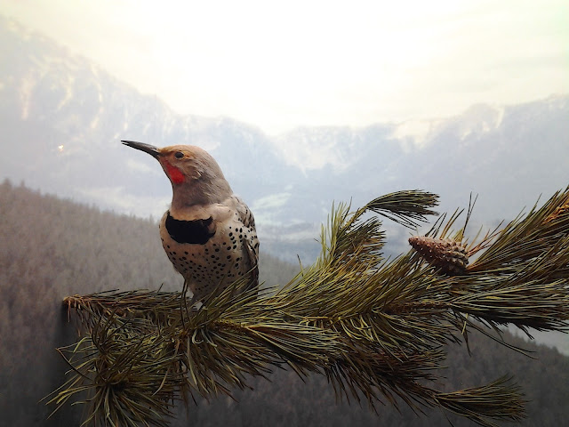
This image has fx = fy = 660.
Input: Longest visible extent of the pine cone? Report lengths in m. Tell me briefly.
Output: Maybe 0.052m.
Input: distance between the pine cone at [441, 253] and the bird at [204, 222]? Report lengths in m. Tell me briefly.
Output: roughly 0.242m
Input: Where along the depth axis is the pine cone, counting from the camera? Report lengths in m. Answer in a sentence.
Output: It's 0.543m away.
